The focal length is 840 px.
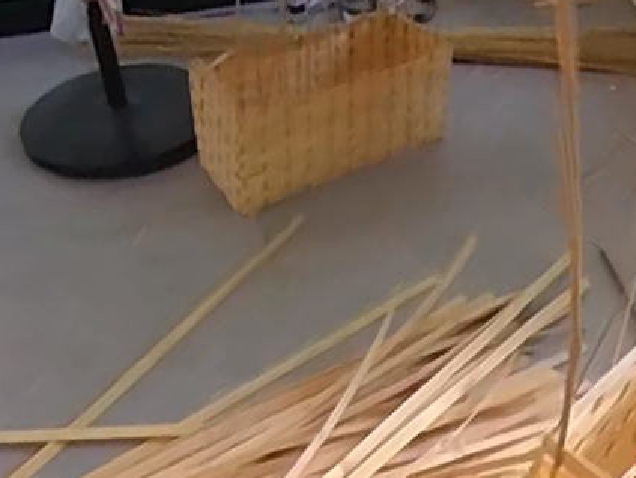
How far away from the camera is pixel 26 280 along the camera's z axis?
140.8cm

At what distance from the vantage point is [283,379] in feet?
3.749

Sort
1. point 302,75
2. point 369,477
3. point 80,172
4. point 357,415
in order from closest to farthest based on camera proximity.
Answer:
point 369,477 < point 357,415 < point 302,75 < point 80,172

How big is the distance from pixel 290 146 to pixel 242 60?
17.5cm

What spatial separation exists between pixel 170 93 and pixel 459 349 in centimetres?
82.2

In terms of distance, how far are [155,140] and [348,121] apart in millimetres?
461

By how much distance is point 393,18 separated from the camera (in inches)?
61.76

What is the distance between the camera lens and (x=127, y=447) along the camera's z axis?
3.540 feet

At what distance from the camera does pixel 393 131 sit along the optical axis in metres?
1.476

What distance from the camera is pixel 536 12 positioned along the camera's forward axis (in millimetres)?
2104

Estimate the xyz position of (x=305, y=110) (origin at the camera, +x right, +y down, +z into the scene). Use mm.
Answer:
(-19, -205, 1334)

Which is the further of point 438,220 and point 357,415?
point 438,220

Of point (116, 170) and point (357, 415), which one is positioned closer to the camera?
point (357, 415)

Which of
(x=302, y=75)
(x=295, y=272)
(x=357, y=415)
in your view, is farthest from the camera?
(x=302, y=75)

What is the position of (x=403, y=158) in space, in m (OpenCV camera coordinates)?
(0.152, -0.143, 1.484)

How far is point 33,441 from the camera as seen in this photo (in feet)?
3.600

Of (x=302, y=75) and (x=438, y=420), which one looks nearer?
(x=438, y=420)

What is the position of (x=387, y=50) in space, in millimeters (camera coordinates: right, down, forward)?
(133, -362, 1597)

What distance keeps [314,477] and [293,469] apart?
0.027 m

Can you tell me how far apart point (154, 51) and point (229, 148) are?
0.443 meters

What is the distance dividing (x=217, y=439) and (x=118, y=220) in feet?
1.632

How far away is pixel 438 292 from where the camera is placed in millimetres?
1164

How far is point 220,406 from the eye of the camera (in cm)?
112.3
